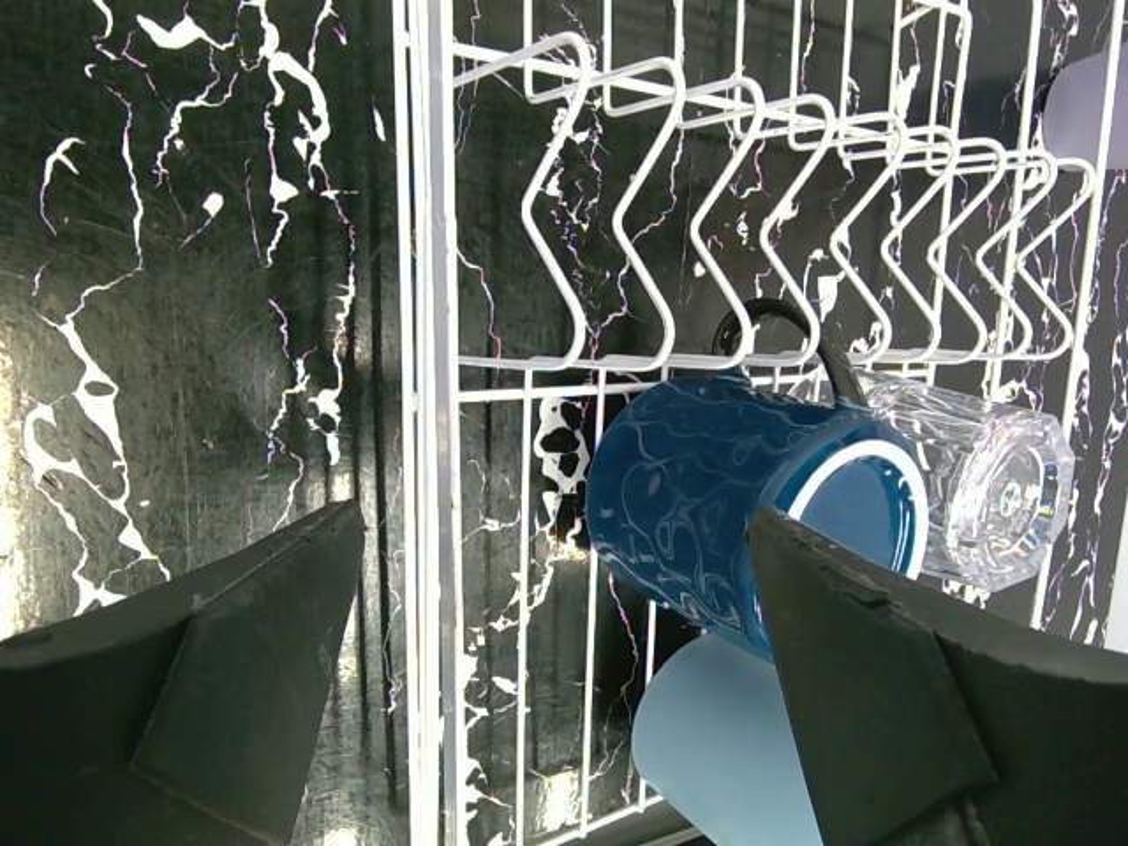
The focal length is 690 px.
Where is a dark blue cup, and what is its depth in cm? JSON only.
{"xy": [707, 450], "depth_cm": 21.7}
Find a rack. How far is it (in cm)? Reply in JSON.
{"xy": [989, 312], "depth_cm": 40.0}
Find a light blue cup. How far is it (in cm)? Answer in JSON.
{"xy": [711, 739], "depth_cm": 26.4}
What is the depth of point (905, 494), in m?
0.216
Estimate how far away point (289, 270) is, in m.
0.224
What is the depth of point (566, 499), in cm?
28.7
